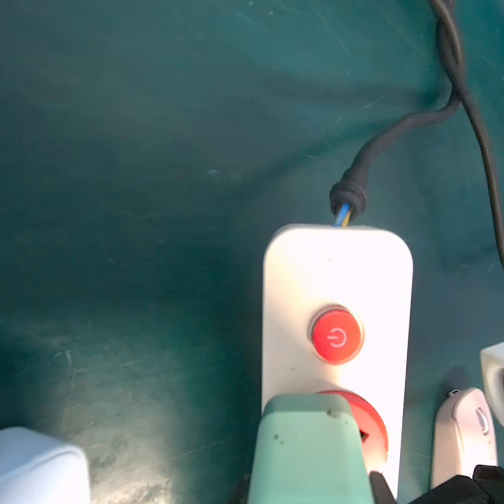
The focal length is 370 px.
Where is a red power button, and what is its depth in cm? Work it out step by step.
Location: (334, 330)
Endpoints: (314, 345), (360, 326)
Size in pixels = √((360 − 314)² + (345 − 326)²) = 50 px
Actual size ≈ 1.4 cm
Distance from the camera = focal length × actual size / size in pixels = 370 × 1.4 / 50 = 10.4 cm
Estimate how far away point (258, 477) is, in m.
0.077
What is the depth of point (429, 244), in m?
0.255
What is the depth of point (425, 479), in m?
0.286
